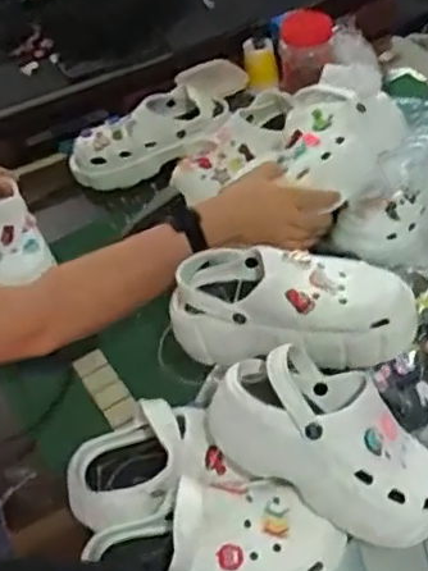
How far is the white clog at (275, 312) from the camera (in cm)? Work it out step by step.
Edge pixels: (169, 304), (417, 311)
True span ≈ 26.0 cm
Apparent span = sqrt((417 - 169)^2 + (311 - 304)^2) = 248 px
Focal length ≈ 710 px
Distance = focal length * true span / apparent span = 710 * 26.0 / 248 = 74.4 cm
